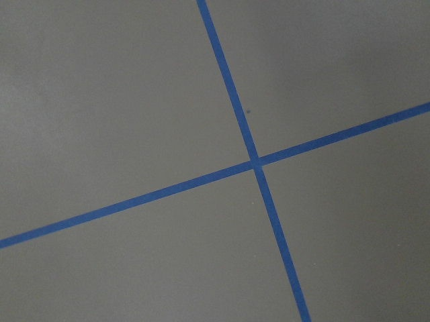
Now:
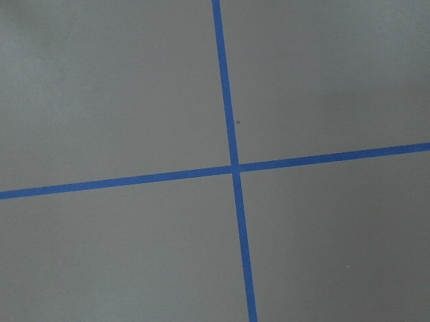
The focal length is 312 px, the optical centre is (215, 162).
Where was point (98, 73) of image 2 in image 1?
[83, 88]
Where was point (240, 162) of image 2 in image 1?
[259, 155]
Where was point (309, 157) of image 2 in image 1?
[334, 134]
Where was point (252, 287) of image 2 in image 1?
[301, 287]
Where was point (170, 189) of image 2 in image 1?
[190, 200]
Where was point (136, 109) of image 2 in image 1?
[133, 119]
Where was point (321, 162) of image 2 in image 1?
[348, 137]
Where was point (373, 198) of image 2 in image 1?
[413, 164]
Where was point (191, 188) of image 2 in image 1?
[211, 194]
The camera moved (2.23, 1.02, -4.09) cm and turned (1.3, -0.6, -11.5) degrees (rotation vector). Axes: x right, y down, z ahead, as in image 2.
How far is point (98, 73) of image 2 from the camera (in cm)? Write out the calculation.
Match in image 1: (83, 88)
Lens distortion: small
With the camera's turn undone = (83, 88) rotated by (-1.3, 0.6, 11.5) degrees = (104, 71)
Disparity in x = 104 − 98 = 6 px, too small to triangulate
Depth ≈ 41.5 cm
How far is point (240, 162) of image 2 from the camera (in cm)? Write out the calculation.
Match in image 1: (259, 155)
Lens distortion: small
With the camera's turn undone = (259, 155) rotated by (-1.3, 0.6, 11.5) degrees = (262, 171)
Disparity in x = 262 − 240 = 22 px
Pixels from centre = 262 − 215 = 47 px
Depth = (focal length × move right − pixels from centre × move ahead) / disparity = (312 × 2.23 − 47 × (-4.09)) / 22 = (695.76 − (-192.23)) / 22 = 887.99 / 22 = 40.4 cm
